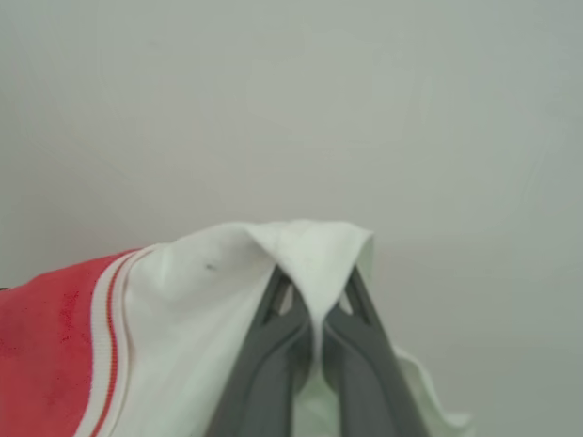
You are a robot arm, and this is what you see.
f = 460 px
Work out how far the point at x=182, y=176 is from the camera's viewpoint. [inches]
13.6 inches.
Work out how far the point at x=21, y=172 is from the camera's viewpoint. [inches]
16.0 inches.
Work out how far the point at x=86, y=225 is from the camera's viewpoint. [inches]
15.7 inches.
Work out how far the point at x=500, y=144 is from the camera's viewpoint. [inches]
10.2 inches.
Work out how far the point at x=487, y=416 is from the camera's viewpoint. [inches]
12.7 inches.
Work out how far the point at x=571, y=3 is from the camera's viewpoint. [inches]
9.1 inches.
